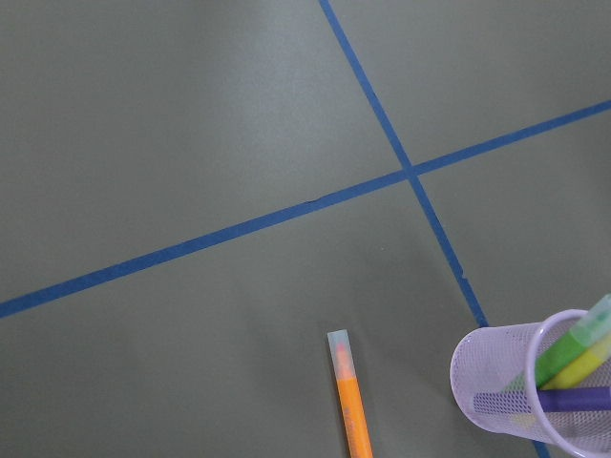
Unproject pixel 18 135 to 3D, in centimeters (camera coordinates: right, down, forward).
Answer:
(-21.8, -7.2, 33.5)

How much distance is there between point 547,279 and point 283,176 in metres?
0.258

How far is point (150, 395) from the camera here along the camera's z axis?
0.307 meters

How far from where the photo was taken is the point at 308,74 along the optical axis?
1.336 ft

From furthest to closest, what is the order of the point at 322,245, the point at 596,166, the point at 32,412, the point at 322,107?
1. the point at 596,166
2. the point at 322,107
3. the point at 322,245
4. the point at 32,412

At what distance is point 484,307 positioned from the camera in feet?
1.253

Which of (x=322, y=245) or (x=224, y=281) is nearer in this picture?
(x=224, y=281)

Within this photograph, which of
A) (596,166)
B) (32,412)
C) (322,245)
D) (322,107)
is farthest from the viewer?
(596,166)

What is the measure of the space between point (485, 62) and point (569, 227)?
0.616 feet

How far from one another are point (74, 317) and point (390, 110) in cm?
31.7

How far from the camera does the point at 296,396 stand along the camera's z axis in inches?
12.90

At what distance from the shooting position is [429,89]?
1.423 feet

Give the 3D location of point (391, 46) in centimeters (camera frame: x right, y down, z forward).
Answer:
(8.5, -18.3, 43.8)

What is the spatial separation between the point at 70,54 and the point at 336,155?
0.235 m

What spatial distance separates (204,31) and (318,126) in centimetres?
13.2

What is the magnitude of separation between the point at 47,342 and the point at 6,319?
32mm

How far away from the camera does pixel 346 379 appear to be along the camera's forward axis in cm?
32.7

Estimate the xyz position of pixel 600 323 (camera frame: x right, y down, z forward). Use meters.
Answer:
(0.181, 0.057, 0.271)

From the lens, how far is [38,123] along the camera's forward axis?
1.117ft

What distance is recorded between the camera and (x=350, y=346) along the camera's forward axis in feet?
1.140

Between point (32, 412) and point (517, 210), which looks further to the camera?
point (517, 210)

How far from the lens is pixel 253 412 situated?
1.044 feet

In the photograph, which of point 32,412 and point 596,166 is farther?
point 596,166
